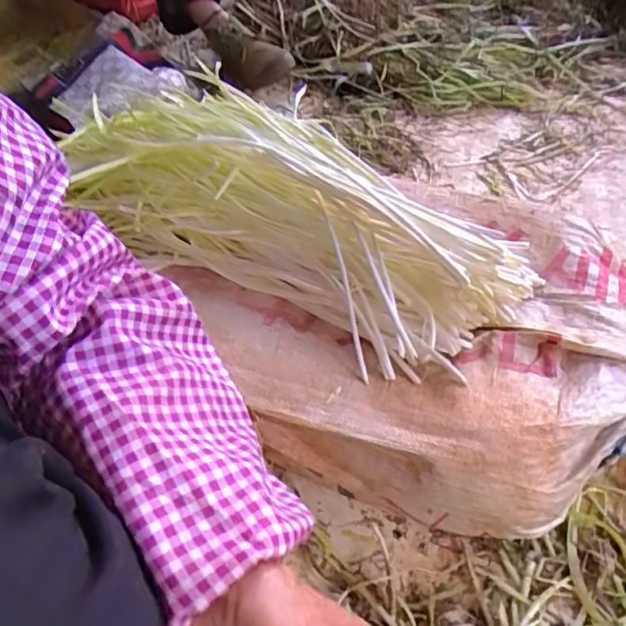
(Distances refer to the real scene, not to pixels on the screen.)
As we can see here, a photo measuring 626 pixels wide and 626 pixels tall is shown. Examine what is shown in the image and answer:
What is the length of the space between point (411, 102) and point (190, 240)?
628 mm

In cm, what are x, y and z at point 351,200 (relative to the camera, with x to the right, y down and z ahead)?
(3.6, -10.5, 54.2)

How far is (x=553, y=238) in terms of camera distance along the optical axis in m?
0.61

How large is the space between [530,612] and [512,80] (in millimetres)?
904

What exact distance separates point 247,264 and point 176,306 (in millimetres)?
268

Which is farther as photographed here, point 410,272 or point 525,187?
point 525,187

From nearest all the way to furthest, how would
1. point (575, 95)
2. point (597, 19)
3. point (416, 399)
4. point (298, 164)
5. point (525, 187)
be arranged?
point (416, 399)
point (298, 164)
point (525, 187)
point (575, 95)
point (597, 19)

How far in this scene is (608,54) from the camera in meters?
1.10

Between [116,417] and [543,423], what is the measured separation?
0.33 m

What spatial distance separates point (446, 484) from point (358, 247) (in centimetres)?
22.6

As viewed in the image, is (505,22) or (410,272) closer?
(410,272)

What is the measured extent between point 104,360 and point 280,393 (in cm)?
22.7

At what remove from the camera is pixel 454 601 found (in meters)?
0.51

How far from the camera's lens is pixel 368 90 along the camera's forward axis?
1056 millimetres

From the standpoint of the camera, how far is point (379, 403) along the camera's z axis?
0.49 meters

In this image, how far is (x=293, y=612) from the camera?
24.0 centimetres

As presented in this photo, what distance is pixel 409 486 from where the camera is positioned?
485 millimetres

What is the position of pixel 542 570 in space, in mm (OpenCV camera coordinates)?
(202, 227, 514)

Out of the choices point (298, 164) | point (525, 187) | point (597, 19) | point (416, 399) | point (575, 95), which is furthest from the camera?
point (597, 19)

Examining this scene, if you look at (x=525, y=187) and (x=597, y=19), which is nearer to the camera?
(x=525, y=187)

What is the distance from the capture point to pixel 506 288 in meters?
0.51

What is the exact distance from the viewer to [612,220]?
2.660ft

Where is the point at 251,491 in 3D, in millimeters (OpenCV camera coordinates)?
(-29, 83, 272)
